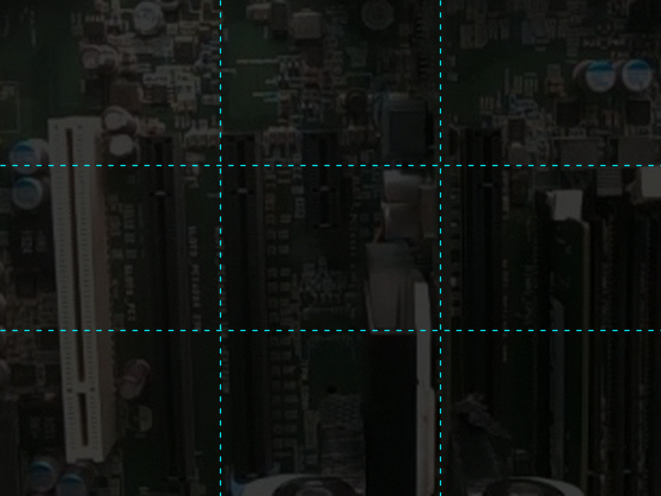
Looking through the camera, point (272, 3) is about 0.211 m away.
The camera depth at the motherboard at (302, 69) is 0.214 m.
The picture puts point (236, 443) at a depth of 0.230 m.
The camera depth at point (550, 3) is 0.211 m.
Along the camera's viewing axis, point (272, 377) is 0.228 m out.
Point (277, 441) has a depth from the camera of 0.231 m.
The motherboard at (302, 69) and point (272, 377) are 0.081 m apart.
